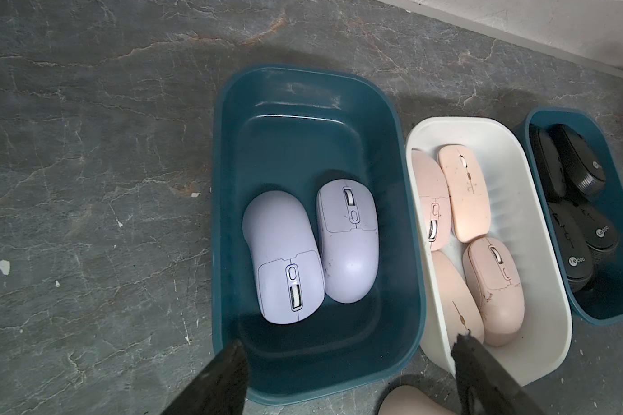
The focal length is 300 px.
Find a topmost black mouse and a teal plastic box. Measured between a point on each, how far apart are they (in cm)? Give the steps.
Topmost black mouse: at (583, 169), depth: about 38.5 cm
Teal plastic box: at (306, 126), depth: about 32.6 cm
Offset across the image: about 34.5 cm
Depth offset = 38.5 - 32.6 = 5.9 cm
Distance = sqrt(offset across the image^2 + depth offset^2) = sqrt(34.5^2 + 5.9^2) = 35.0 cm
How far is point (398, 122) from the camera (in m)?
0.293
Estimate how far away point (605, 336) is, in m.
0.414
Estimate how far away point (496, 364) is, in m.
0.078
